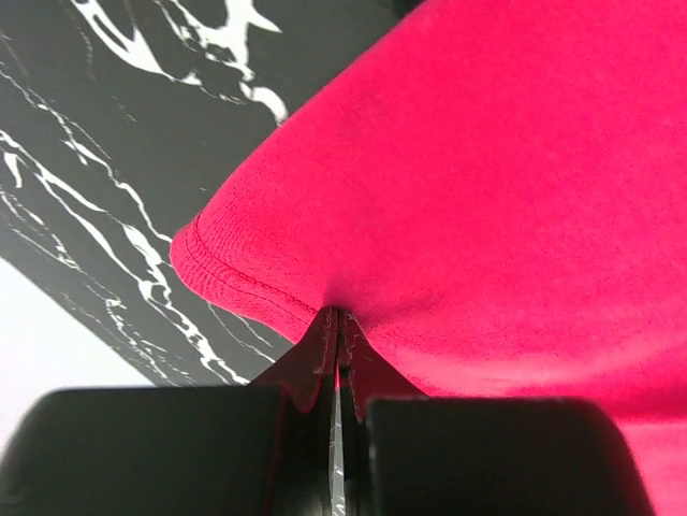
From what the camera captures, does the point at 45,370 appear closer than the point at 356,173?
No

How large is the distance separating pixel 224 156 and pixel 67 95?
0.059m

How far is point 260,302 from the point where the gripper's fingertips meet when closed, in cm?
3.2

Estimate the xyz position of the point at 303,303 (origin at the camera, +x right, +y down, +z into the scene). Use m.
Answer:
(-0.015, 0.015, 0.154)

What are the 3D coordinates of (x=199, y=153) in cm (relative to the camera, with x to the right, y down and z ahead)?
(-4.4, -3.3, 12.7)

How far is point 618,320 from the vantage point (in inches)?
4.36

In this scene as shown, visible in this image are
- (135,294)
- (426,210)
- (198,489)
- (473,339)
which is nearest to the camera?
(198,489)

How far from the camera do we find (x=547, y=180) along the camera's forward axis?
93mm

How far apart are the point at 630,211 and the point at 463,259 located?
41 mm

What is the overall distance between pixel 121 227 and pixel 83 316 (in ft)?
0.422

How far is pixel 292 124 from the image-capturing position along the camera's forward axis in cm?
10.6

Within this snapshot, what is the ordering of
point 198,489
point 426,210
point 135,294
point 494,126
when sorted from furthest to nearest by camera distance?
point 135,294, point 426,210, point 494,126, point 198,489

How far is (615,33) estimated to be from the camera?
0.071m

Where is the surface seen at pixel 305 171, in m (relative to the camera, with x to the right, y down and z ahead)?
(-0.011, -0.025, 0.117)

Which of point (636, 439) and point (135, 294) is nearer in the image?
point (636, 439)

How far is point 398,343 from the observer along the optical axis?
0.150 m

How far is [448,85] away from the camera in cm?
8.7

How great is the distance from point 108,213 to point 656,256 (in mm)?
186

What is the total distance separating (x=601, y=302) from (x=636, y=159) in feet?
0.137

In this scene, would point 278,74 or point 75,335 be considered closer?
point 278,74

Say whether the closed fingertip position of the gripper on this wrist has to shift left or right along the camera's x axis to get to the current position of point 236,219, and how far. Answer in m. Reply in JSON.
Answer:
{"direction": "left", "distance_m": 0.034}

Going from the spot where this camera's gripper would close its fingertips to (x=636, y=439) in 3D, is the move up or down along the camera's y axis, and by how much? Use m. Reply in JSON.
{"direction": "down", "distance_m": 0.041}

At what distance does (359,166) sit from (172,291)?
0.413 ft

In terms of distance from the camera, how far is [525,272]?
0.369 ft

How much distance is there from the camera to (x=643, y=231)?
0.093m

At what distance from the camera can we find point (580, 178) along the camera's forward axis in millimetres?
90

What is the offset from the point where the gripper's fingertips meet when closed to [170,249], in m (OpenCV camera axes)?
(-0.068, -0.024, 0.017)
